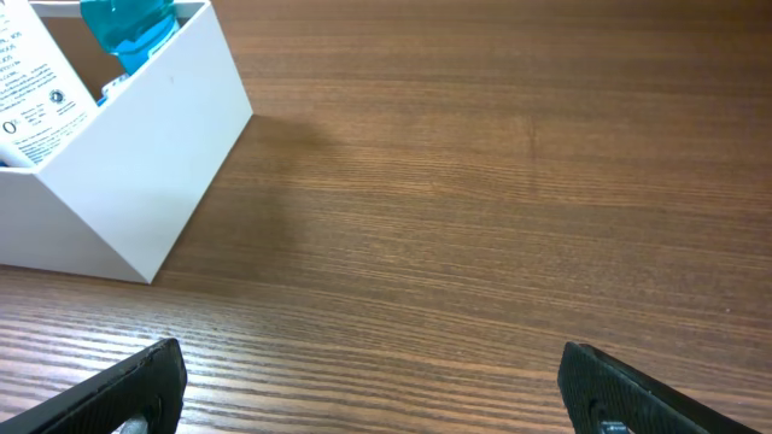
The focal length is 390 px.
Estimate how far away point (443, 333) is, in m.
0.222
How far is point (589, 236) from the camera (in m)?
0.256
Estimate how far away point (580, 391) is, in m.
0.089
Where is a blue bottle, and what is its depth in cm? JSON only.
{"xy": [133, 24], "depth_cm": 24.3}
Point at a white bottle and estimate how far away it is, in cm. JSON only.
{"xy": [46, 101], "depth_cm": 20.0}
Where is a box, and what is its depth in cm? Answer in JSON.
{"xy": [98, 209], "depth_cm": 21.1}
